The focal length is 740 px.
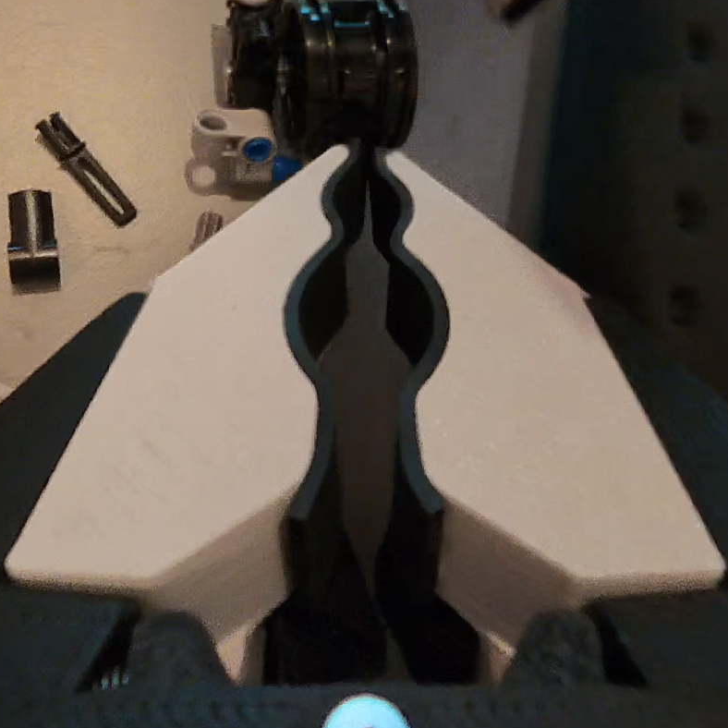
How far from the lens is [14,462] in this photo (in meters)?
0.077

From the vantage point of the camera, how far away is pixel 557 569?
0.222 ft

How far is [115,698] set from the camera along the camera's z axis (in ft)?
0.188

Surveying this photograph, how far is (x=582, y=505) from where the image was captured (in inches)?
2.85

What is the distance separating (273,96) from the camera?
5.47 inches

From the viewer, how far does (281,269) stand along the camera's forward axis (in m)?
0.099

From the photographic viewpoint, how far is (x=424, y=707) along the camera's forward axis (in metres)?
0.056

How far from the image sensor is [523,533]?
0.070 m

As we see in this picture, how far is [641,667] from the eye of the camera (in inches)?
2.45
